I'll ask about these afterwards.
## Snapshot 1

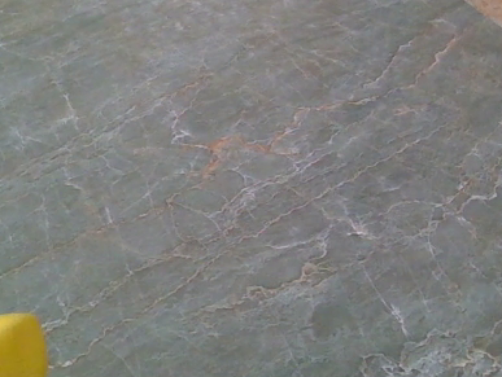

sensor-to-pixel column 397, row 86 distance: 0.276 m
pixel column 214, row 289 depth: 0.198 m
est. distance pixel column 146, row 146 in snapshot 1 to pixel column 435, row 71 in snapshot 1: 0.169 m
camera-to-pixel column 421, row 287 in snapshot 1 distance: 0.192 m
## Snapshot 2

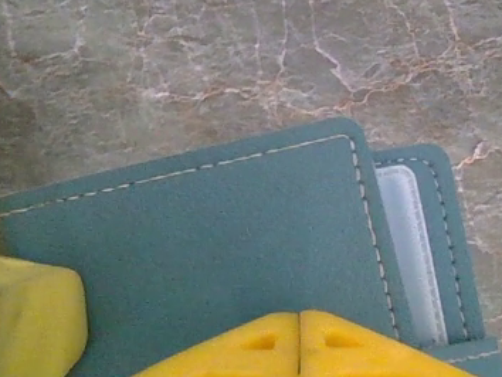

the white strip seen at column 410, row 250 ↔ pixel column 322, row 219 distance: 0.021 m
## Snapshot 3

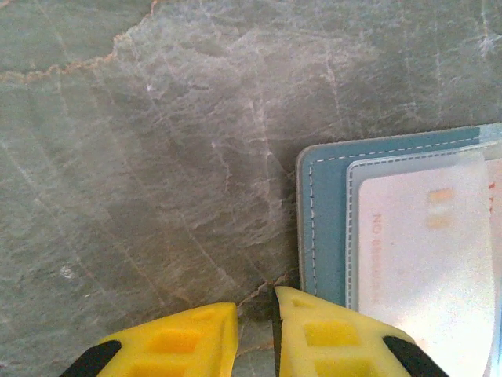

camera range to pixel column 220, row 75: 0.077 m
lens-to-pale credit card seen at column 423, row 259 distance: 0.095 m
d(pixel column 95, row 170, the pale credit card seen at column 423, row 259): 0.098 m
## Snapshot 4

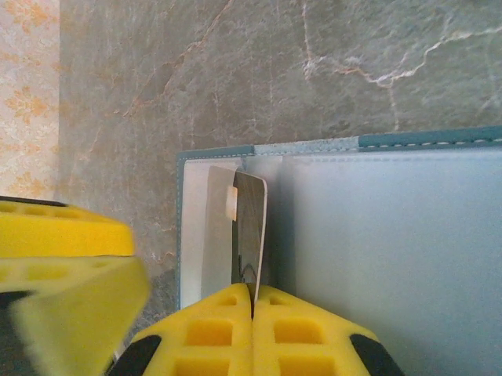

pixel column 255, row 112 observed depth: 0.112 m
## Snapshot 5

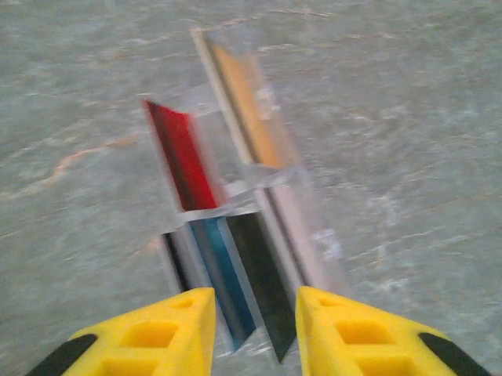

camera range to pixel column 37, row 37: 0.302 m
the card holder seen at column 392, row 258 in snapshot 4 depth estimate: 0.070 m
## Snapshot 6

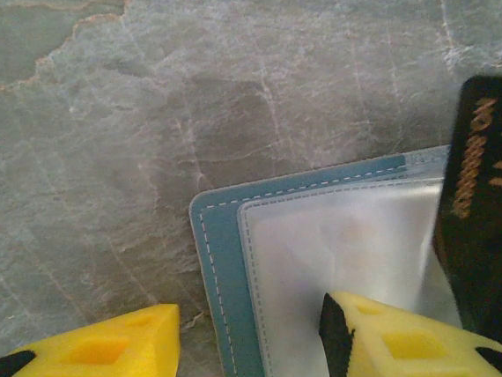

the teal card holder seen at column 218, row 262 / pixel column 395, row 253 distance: 0.049 m
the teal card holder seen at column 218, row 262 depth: 0.093 m
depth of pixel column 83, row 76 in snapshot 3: 0.070 m
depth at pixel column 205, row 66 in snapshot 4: 0.138 m
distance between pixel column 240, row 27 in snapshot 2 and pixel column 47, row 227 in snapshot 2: 0.054 m
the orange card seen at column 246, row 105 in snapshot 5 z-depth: 0.286 m
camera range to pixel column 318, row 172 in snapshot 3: 0.083 m
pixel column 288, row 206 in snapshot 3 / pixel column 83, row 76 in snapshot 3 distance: 0.061 m
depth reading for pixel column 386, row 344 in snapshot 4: 0.071 m
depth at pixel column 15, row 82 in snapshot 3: 0.068 m
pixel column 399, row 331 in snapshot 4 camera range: 0.069 m
